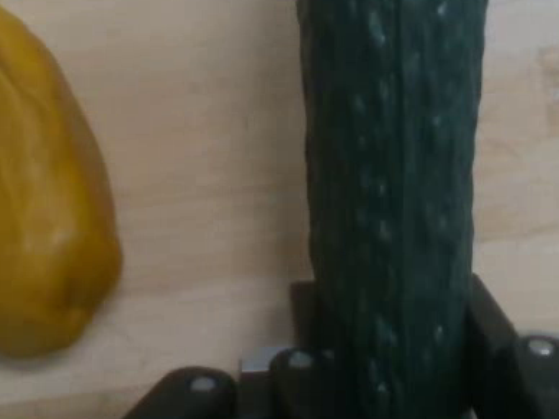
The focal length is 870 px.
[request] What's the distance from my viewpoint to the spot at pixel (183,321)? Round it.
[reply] The camera is 23 cm from the spot at pixel (183,321).
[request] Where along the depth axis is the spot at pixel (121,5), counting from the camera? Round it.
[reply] Around 23 cm.
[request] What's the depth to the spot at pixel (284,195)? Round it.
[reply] It's 22 cm away.
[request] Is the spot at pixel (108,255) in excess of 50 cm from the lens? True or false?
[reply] false
